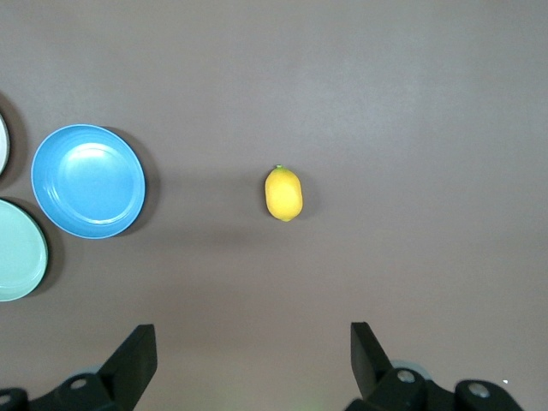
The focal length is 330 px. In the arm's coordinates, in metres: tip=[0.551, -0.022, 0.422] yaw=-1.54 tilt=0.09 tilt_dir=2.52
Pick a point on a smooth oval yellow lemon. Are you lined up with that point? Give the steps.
Smooth oval yellow lemon: pixel (282, 184)
Going straight down, the gripper lands at: (280, 201)
Gap right in the image ≈ 0.005 m
Gap up in the image ≈ 0.026 m
Image right, in the arm's axes = (cos(yaw), sin(yaw)) = (cos(-1.54), sin(-1.54)) = (0.031, -1.000)
Image up, in the arm's axes = (-sin(yaw), cos(yaw)) = (1.000, 0.031)
Move = gap right * image right + gap up * image up = 0.005 * (0.031, -1.000) + 0.026 * (1.000, 0.031) = (0.026, -0.004) m
New position = tip + move = (0.551, -0.022) + (0.026, -0.004) = (0.577, -0.026) m
Length of the move = sqrt(0.026^2 + (-0.004)^2) = 0.026 m
Lined up (within 0.02 m)? 0.026 >= 0.02, so no
